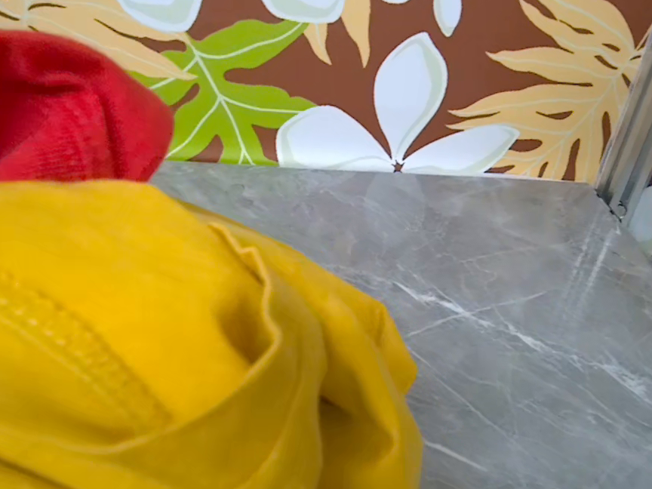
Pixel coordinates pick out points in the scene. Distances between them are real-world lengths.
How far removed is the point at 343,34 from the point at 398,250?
189 mm

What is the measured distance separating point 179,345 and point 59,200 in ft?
0.117

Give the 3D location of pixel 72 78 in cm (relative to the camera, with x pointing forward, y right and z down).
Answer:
(11.6, -5.3, -3.2)

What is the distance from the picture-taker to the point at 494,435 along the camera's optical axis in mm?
241

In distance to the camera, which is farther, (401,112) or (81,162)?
(401,112)

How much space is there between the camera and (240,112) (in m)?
0.480

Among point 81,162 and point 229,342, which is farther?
point 81,162

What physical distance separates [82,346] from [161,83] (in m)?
0.425

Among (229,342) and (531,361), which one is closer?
(229,342)

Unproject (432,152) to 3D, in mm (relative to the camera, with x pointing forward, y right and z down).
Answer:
(497, 106, -82)

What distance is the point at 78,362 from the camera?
0.079 m

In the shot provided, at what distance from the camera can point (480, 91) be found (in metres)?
0.467

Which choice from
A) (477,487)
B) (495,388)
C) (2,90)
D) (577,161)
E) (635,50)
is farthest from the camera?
(577,161)

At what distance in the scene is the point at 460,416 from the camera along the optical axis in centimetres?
25.0

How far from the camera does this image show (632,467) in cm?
22.6

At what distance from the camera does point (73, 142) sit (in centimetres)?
11.7

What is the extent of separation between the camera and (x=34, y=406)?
77 mm

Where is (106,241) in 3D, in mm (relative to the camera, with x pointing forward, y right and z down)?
(92, -37, 0)

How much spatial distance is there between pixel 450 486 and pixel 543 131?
370 mm

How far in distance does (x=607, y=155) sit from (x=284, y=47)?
0.324m

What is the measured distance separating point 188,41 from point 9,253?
39.8 centimetres

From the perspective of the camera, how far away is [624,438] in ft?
0.788

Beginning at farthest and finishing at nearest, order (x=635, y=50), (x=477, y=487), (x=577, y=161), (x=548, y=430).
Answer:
(x=577, y=161) → (x=635, y=50) → (x=548, y=430) → (x=477, y=487)
